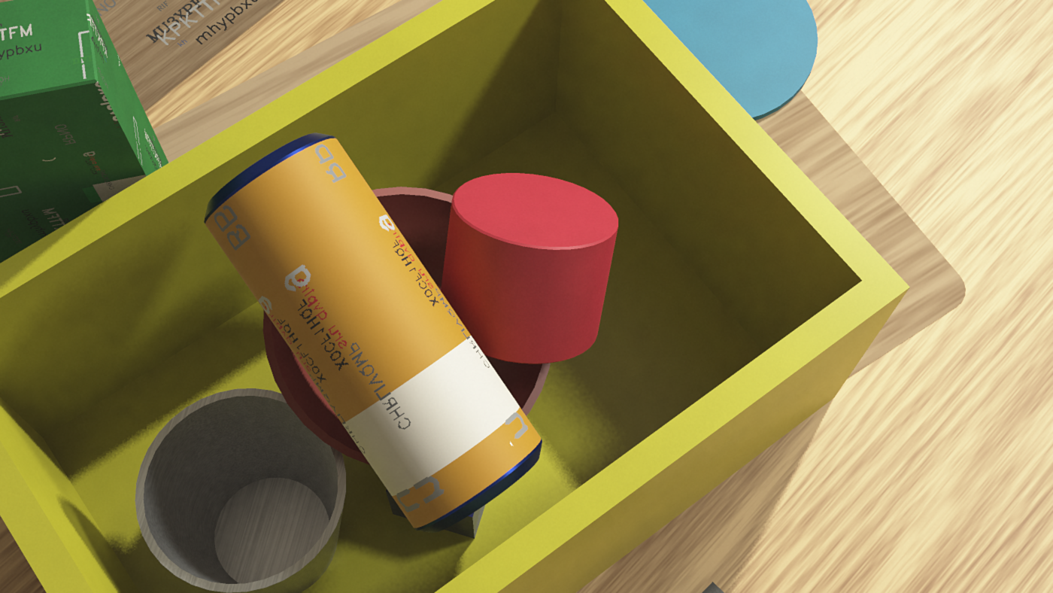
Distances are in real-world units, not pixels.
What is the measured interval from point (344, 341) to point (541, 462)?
0.165m

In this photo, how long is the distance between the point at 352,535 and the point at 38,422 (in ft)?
0.459

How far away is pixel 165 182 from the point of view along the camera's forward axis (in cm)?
48.9

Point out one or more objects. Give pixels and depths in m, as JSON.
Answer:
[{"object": "cup", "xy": [241, 495], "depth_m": 0.558}]

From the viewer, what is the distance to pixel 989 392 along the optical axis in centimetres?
58.9

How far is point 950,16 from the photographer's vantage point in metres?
0.670

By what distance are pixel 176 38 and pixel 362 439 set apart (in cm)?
108.7

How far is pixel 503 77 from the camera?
579 millimetres

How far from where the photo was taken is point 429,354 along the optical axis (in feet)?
1.420

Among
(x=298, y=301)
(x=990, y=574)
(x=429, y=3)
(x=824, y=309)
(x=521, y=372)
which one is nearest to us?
(x=298, y=301)

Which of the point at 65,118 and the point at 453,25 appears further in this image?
the point at 453,25

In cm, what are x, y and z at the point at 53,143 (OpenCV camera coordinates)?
(-16.4, -5.3, 46.2)

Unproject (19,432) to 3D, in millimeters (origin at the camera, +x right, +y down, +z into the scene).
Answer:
(-194, 52, 509)

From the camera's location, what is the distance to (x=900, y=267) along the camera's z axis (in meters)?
0.613

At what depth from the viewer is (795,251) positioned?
510mm

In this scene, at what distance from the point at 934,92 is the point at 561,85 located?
18.7 centimetres

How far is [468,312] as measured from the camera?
46.4 cm

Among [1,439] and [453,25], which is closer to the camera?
[1,439]
